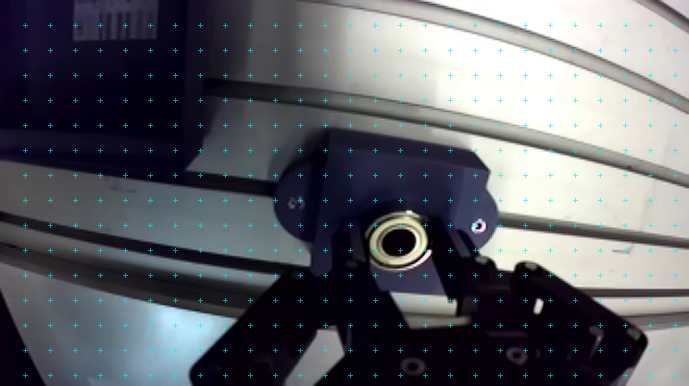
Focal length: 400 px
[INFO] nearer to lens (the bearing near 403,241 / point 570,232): The bearing near 403,241.
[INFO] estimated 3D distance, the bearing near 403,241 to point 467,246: 3.6 cm.
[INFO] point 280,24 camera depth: 16.6 cm.
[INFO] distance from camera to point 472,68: 17.3 cm.
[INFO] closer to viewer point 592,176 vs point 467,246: Point 467,246.
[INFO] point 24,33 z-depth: 15.1 cm.
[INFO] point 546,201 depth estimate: 20.5 cm.
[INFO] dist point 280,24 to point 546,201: 17.4 cm.
